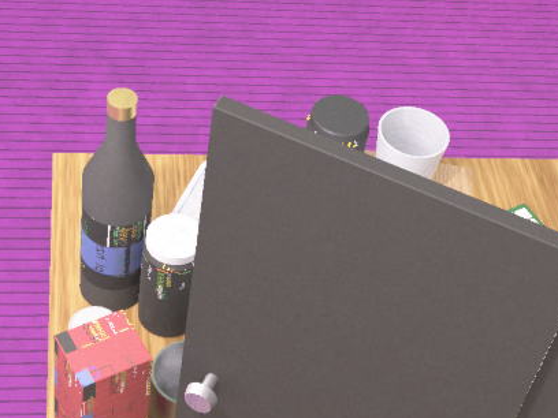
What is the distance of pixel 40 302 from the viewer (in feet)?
7.928

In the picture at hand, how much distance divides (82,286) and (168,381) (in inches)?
6.24

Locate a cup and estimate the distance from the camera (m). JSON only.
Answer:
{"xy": [412, 140], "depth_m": 1.616}

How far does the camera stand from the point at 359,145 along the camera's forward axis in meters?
1.568

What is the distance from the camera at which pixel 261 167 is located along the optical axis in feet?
2.847

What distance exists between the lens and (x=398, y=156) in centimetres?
153.5

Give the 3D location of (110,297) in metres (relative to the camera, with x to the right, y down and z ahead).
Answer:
(-0.190, 0.099, 1.442)

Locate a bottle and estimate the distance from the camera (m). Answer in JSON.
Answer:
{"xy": [115, 209], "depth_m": 1.331}

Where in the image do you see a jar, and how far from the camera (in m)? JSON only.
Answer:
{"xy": [167, 275], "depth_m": 1.359}

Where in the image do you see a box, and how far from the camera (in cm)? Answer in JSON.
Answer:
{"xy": [100, 399], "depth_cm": 119.7}

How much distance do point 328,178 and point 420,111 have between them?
2.489 ft

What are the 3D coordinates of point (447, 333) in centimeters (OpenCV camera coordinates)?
(11.9, 8.8, 90.2)

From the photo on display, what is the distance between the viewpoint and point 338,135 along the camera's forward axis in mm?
1548

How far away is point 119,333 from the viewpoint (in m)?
1.208

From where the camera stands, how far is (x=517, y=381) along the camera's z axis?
0.905 metres

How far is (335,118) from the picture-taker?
5.134ft
